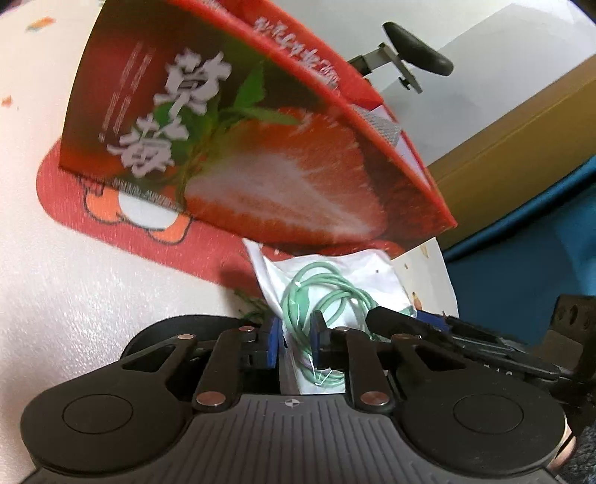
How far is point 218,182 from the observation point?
6.50 inches

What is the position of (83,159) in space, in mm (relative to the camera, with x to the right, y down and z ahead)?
(-127, -56, 127)

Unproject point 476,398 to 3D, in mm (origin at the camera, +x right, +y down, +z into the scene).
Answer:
(46, 37, 51)

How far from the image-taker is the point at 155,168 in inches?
5.78

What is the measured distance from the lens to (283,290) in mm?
182

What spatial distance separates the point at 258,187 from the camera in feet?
0.565

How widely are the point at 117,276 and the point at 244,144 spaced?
104 millimetres

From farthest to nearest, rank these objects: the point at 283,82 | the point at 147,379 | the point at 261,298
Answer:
the point at 261,298, the point at 283,82, the point at 147,379

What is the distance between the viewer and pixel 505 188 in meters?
0.624

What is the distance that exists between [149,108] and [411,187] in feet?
0.566

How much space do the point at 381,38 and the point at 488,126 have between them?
1.911 feet

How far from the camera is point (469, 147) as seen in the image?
579mm

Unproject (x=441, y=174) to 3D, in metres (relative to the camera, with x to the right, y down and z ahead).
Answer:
(0.386, -0.198, 0.633)

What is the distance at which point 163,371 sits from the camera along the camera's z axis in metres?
0.067

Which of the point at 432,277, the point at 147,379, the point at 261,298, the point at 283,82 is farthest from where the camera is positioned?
the point at 432,277

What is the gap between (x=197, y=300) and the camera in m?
0.168

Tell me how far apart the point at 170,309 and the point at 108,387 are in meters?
0.101

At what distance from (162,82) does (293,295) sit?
0.148m

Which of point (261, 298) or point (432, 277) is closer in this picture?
point (261, 298)

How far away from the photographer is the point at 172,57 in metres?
0.092

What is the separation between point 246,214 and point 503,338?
22.6 cm

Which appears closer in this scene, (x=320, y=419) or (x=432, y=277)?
(x=320, y=419)

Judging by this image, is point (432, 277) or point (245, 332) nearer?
point (245, 332)
